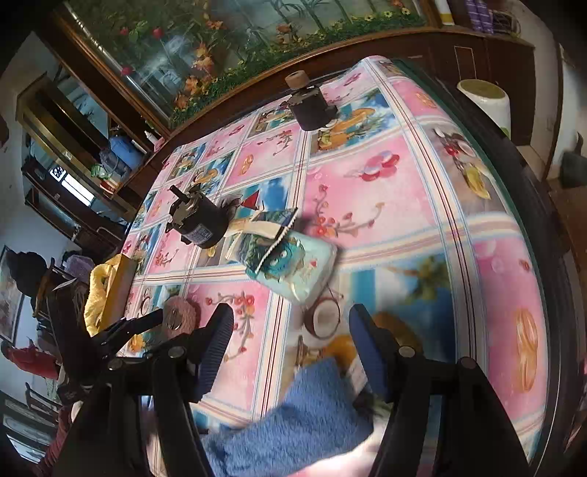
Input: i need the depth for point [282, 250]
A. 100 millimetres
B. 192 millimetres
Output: B.
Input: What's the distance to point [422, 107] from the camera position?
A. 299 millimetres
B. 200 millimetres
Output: B.
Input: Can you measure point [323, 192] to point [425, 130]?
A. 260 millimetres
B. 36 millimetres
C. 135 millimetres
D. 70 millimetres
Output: C.
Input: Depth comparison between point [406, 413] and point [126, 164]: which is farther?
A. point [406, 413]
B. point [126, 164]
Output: B.
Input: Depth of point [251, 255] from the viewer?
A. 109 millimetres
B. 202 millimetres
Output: B.
